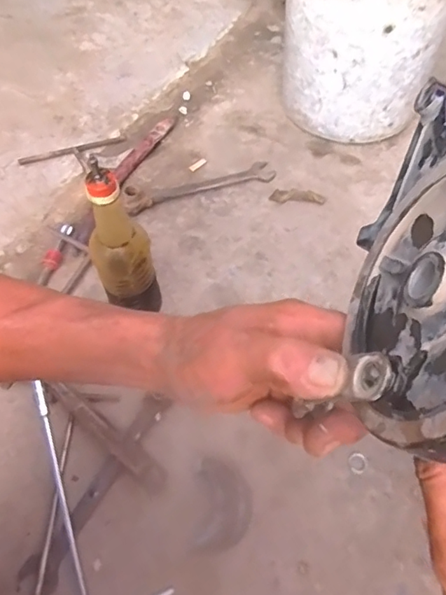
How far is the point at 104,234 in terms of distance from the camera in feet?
1.98

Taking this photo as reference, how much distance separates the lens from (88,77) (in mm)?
931

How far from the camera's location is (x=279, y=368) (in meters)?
0.23

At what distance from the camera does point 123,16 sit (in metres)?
1.02

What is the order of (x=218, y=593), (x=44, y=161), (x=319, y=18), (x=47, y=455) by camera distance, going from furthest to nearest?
(x=44, y=161), (x=319, y=18), (x=47, y=455), (x=218, y=593)

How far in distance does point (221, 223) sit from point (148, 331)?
0.59 metres

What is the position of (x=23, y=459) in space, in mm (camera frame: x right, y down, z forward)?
(-258, 208, 671)

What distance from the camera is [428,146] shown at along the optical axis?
248 millimetres

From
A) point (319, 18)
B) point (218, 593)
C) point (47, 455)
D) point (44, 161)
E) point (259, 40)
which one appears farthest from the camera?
point (259, 40)

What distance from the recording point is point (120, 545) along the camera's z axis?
0.63 metres

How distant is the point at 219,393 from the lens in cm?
25.6

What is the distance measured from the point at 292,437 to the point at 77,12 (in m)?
1.03

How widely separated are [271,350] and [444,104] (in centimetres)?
15.2

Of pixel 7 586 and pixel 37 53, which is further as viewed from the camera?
pixel 37 53

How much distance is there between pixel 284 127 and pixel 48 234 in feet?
1.64

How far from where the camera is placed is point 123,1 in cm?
104.3

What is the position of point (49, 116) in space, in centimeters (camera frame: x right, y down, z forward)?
(-31.6, -33.0, 89.3)

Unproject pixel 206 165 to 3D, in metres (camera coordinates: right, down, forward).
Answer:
(-0.031, -0.247, 0.925)

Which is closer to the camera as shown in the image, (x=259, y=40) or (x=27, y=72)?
(x=27, y=72)

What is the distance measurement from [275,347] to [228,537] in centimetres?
46.8

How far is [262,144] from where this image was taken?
967mm

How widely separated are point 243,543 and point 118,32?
95.2 cm
